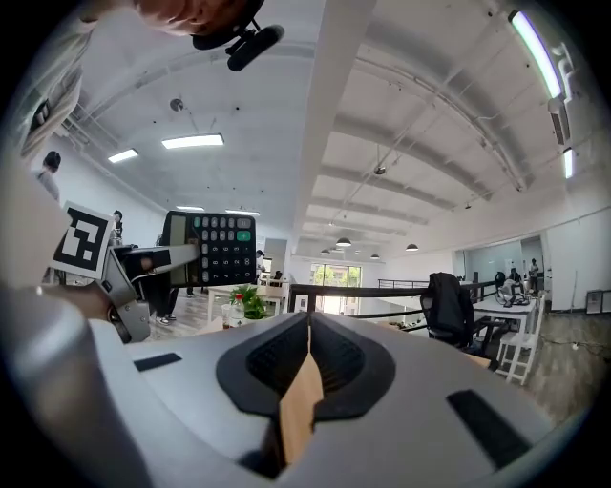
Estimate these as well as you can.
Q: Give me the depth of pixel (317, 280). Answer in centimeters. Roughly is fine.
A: 687
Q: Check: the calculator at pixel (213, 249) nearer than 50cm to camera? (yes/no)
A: yes
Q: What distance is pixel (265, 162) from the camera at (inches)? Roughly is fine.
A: 134
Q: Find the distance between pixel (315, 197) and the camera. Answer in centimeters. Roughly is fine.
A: 501
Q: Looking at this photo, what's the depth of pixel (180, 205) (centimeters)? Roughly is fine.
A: 530
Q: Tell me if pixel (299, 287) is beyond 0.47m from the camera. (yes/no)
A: yes
